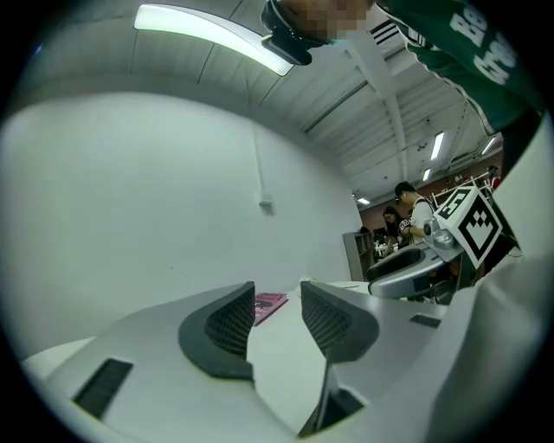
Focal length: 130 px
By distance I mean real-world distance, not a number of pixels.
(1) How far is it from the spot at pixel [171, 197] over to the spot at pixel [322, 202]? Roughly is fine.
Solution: Roughly 1.26 meters
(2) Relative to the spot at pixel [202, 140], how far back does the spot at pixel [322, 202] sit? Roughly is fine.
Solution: Roughly 0.63 meters
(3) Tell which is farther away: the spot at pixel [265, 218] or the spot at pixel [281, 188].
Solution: The spot at pixel [281, 188]
